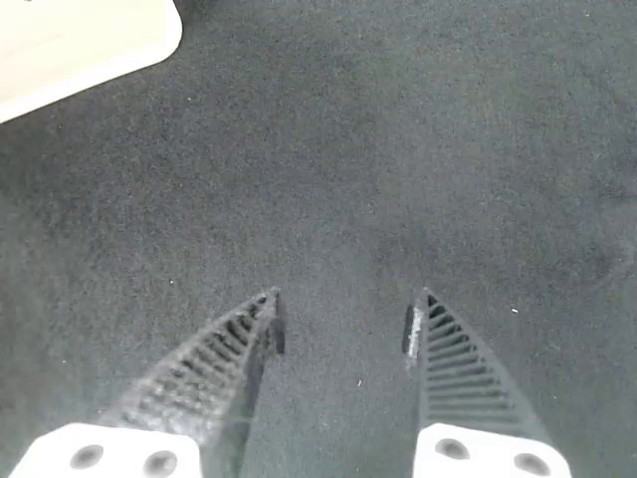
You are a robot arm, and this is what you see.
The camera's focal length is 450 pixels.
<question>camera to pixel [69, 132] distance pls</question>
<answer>Estimated at 21.2 centimeters.</answer>
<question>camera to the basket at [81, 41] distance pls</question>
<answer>Estimated at 19.9 centimeters.</answer>
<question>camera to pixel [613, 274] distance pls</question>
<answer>Estimated at 20.3 centimeters.</answer>
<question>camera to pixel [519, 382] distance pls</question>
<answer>Estimated at 19.7 centimeters.</answer>
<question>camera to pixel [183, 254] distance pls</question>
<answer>Estimated at 20.4 centimeters.</answer>
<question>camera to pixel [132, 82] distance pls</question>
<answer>Estimated at 21.5 centimeters.</answer>
